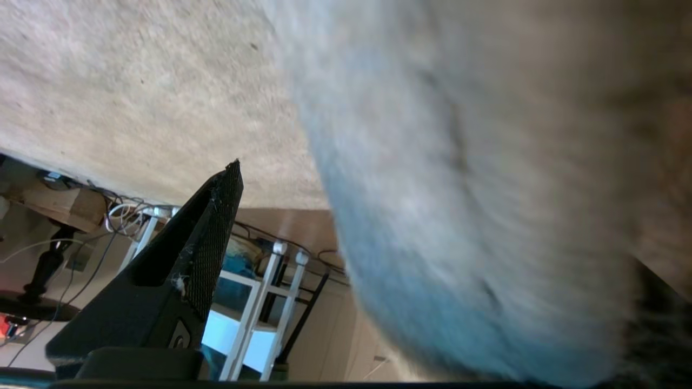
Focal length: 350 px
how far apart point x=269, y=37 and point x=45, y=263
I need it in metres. 1.94
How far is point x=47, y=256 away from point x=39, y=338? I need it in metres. 0.38
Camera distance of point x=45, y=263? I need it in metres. 1.58
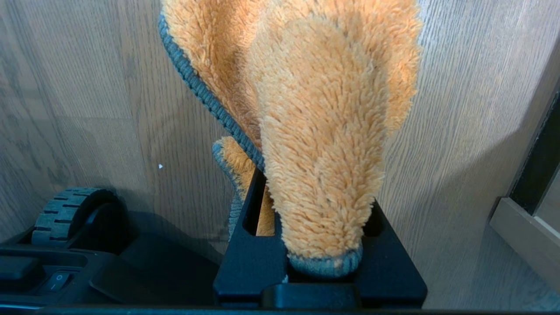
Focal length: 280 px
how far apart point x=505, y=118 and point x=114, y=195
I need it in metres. 0.64
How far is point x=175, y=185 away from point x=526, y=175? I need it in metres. 0.59
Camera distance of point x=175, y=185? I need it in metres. 0.49
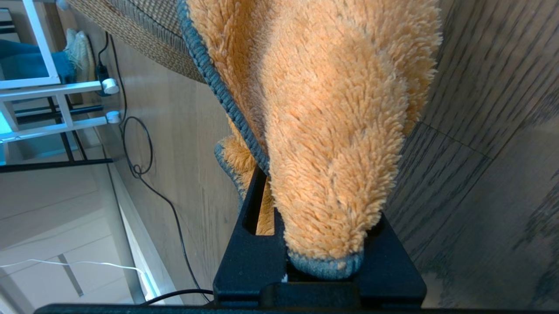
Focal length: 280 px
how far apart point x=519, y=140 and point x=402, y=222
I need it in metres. 0.10
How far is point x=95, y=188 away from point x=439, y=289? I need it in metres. 1.97
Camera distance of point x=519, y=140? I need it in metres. 0.14
